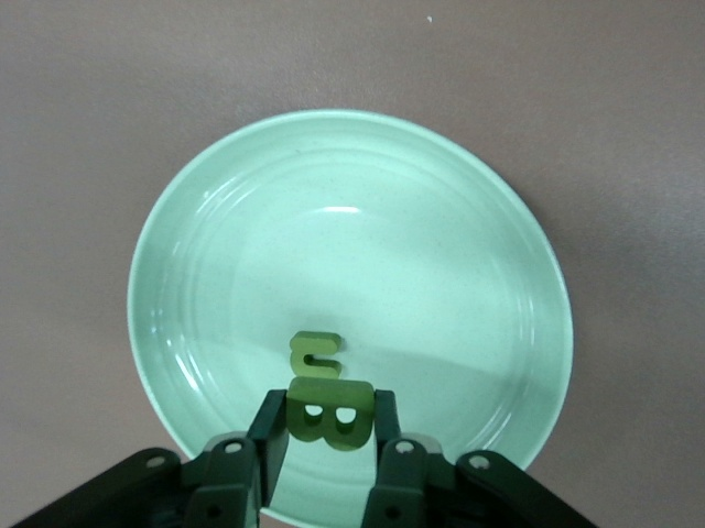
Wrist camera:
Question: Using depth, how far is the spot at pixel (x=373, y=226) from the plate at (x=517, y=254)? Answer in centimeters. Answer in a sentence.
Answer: The spot at pixel (x=373, y=226) and the plate at (x=517, y=254) sit about 6.3 cm from each other.

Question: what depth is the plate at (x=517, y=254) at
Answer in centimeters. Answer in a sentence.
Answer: The distance between the lens and the plate at (x=517, y=254) is 17.6 cm.

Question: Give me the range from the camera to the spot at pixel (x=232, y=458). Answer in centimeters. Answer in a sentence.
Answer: The distance from the camera to the spot at pixel (x=232, y=458) is 11.2 cm.

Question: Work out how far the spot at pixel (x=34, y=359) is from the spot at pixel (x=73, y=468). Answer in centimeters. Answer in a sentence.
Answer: Taking depth into account, the spot at pixel (x=34, y=359) and the spot at pixel (x=73, y=468) are 7.5 cm apart.

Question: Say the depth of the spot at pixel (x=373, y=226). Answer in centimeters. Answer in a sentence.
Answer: Seen from the camera, the spot at pixel (x=373, y=226) lies at a depth of 19.6 cm.

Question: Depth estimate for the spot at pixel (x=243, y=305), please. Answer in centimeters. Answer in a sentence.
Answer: The z-distance from the camera to the spot at pixel (x=243, y=305) is 21.7 cm.

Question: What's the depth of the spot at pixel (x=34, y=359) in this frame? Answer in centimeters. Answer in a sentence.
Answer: From where the picture was taken, the spot at pixel (x=34, y=359) is about 25.5 cm away.

